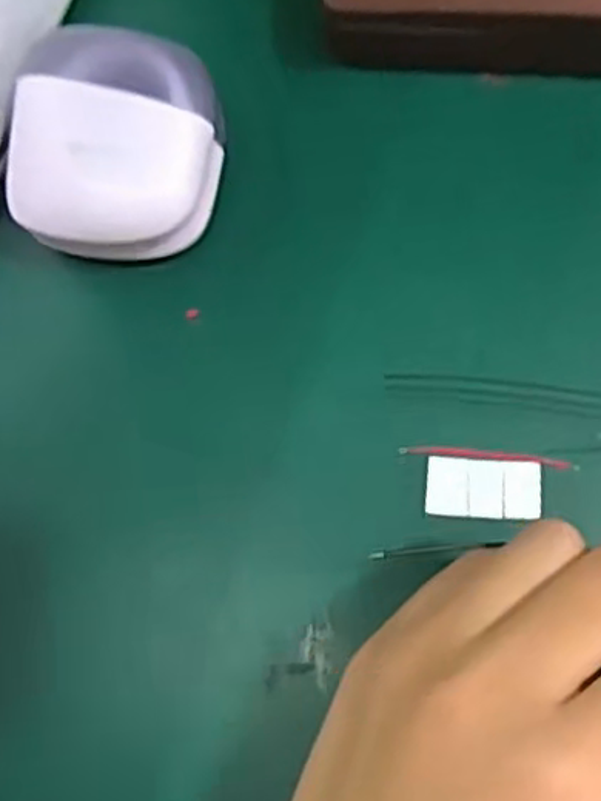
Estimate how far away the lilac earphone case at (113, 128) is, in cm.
26.0
